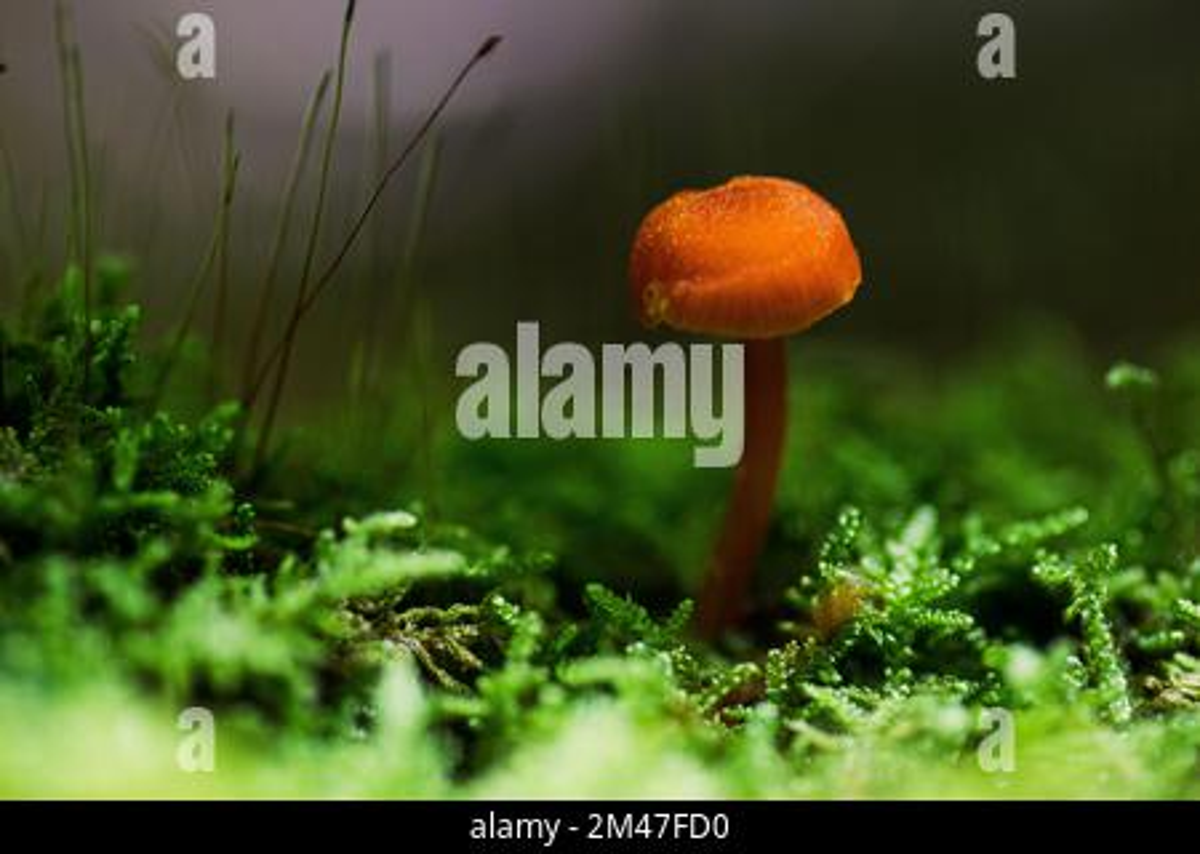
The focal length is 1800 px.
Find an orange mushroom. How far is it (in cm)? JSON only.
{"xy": [758, 305], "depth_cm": 9.8}
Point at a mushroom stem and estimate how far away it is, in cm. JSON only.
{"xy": [748, 489], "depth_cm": 11.2}
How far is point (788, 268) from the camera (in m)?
0.098
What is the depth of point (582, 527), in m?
0.131
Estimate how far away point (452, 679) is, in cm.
9.3
